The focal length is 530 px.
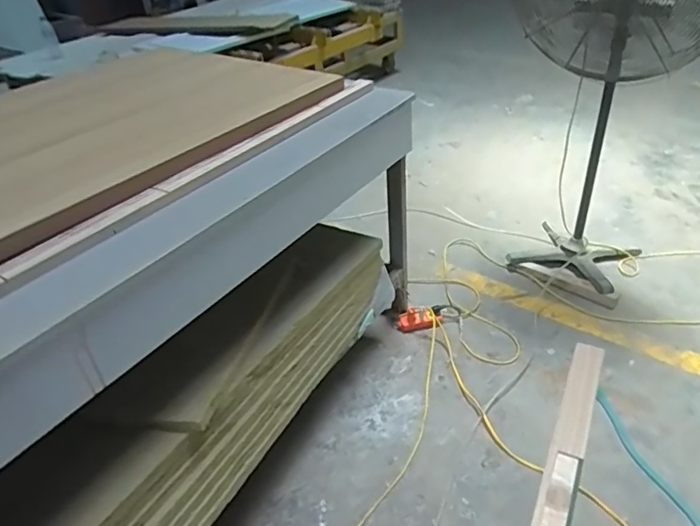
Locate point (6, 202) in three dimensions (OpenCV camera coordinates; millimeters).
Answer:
(-671, -118, 1109)

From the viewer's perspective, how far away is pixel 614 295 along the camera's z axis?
1914mm

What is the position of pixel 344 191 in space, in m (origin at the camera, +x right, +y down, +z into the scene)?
(-0.012, -0.177, 1.323)

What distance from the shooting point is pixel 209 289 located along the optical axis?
1.075m

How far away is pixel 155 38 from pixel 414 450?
6.859 ft

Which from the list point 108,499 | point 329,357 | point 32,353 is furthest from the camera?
point 329,357

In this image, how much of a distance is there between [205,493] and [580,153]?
1.878 meters

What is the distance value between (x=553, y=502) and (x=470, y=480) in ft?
3.124

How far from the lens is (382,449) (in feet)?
5.109

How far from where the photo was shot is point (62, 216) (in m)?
1.028

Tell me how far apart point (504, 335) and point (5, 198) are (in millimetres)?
1494

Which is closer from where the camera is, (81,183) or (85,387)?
(85,387)

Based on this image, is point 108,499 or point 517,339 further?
point 517,339

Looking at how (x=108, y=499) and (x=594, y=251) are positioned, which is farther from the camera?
(x=594, y=251)

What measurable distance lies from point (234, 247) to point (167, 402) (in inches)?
14.20

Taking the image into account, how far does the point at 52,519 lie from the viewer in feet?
3.393

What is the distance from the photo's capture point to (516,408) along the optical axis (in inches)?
63.88

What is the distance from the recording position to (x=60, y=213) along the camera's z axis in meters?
1.025

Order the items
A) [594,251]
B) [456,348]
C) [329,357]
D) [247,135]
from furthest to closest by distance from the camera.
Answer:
[594,251]
[456,348]
[329,357]
[247,135]

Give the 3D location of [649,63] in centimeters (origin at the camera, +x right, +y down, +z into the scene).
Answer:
(96.2, -63.9, 163.5)

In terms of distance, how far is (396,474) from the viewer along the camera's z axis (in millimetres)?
1479

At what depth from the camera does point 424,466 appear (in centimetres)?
149.0

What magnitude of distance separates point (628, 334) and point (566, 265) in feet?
1.137
